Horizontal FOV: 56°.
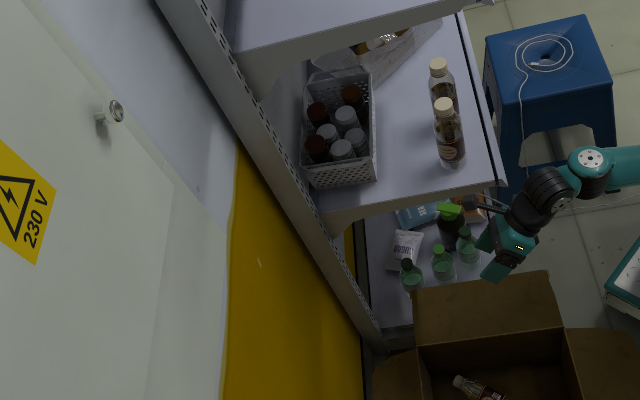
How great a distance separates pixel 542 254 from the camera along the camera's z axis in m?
1.866

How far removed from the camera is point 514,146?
1.773m

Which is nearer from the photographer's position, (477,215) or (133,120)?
(133,120)

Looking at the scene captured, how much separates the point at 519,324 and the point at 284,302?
2.315 feet

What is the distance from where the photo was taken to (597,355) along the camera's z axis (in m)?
1.441

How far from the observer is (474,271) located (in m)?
1.748

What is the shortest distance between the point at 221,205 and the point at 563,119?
1.161 meters

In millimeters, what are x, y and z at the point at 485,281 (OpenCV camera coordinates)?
(439, 216, 1607)

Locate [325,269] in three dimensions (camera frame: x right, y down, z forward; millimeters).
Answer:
(13, 160, 1394)

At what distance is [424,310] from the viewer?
5.292ft

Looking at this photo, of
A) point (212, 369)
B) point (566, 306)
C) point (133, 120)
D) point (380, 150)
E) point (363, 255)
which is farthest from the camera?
point (363, 255)

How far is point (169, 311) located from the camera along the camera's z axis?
65.4 cm

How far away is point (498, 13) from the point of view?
2.512m

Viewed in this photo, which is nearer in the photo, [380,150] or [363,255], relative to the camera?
[380,150]

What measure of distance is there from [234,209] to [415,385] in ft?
2.660

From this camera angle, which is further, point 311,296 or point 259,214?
point 311,296

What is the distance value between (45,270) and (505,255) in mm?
840

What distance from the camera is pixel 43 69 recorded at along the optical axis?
0.502 m

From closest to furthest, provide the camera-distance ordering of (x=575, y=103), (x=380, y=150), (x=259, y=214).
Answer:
(x=259, y=214)
(x=380, y=150)
(x=575, y=103)

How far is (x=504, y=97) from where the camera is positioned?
1662 millimetres

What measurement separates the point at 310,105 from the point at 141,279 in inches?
29.90

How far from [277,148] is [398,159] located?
1.069 feet

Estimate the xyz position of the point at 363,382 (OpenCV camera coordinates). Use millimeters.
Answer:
(119, 498, 1653)
